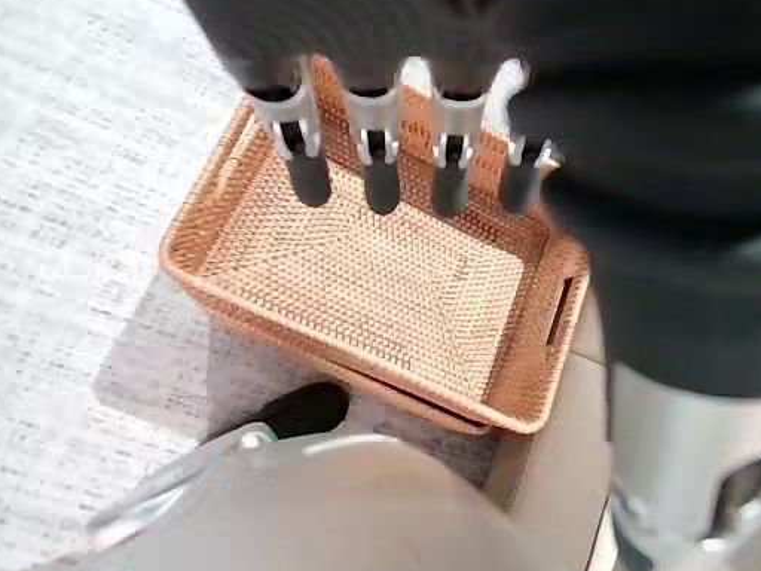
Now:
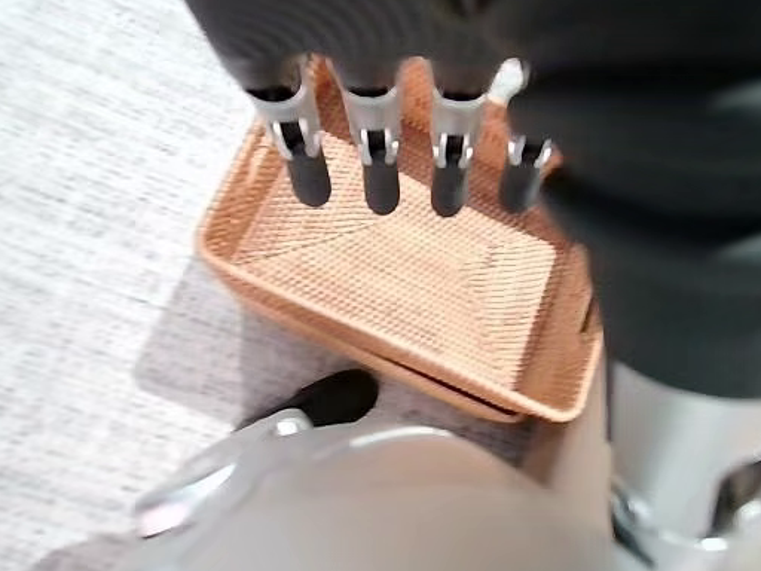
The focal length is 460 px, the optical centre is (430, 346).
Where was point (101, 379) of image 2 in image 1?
[60, 393]
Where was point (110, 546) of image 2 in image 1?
[63, 567]
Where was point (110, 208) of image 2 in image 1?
[75, 218]
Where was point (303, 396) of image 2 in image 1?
[271, 409]
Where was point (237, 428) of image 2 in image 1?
[201, 443]
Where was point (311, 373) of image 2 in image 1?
[279, 387]
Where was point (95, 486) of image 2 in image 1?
[51, 504]
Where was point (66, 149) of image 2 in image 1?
[31, 157]
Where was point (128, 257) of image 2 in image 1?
[92, 268]
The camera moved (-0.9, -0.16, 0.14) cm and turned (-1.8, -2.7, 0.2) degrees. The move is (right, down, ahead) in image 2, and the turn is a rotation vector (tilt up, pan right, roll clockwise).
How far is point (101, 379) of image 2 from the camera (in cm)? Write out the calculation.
In image 1: (60, 393)
Lens distortion: small
With the camera's turn undone = (60, 393) rotated by (1.8, 2.7, -0.2) degrees = (95, 378)
Parallax in x = 95 - 101 = -6 px, too small to triangulate
Estimated depth ≈ 57.9 cm
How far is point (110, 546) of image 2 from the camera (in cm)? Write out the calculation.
In image 1: (63, 567)
Lens distortion: small
With the camera's turn undone = (63, 567) rotated by (1.8, 2.7, -0.2) degrees = (103, 543)
Parallax in x = 103 - 110 = -7 px, too small to triangulate
Estimated depth ≈ 56.0 cm
